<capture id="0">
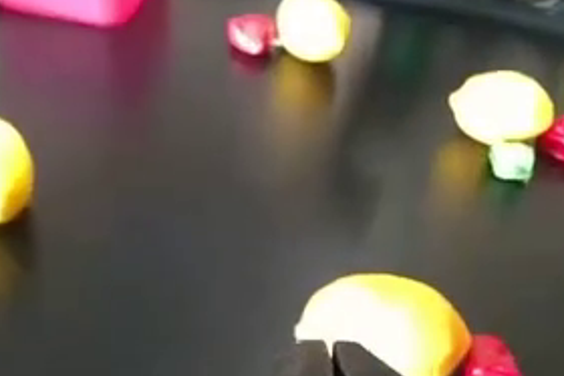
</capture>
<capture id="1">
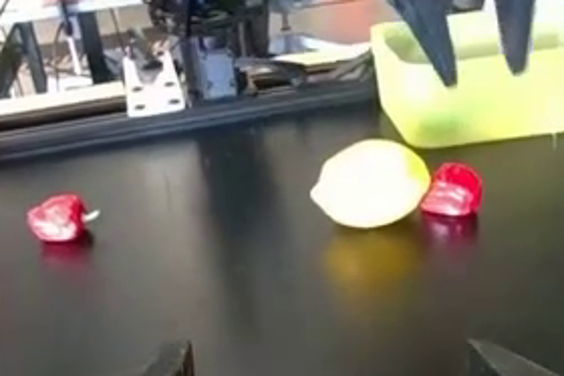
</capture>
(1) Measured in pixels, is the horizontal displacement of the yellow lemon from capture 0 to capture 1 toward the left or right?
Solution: left
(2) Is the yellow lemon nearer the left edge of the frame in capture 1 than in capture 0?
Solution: yes
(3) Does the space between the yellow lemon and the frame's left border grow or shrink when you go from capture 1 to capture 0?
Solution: grow
